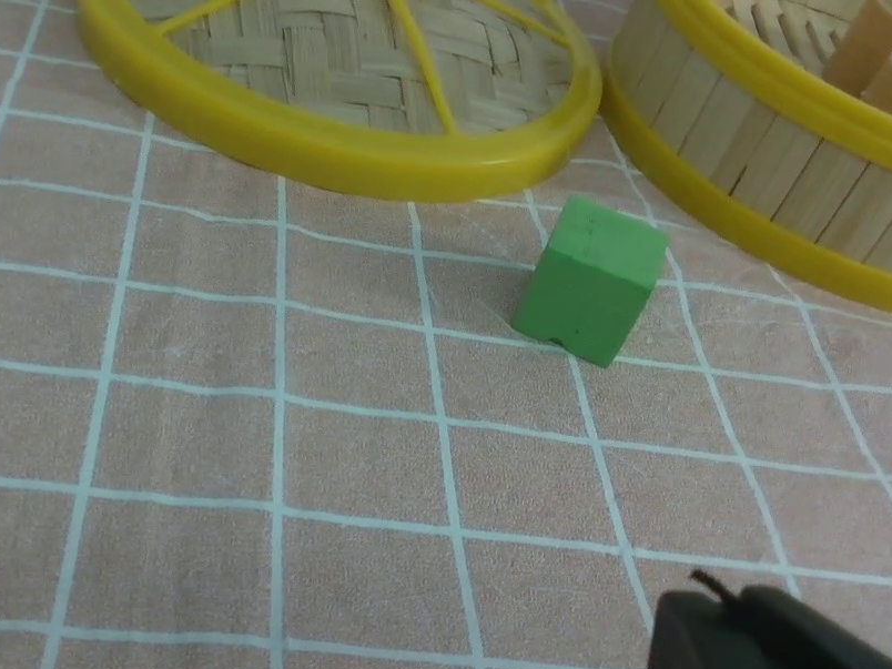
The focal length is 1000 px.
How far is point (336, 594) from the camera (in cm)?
24.7
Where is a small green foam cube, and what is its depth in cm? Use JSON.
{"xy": [605, 251], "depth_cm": 31.9}
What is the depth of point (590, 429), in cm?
30.9
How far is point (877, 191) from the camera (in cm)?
36.8
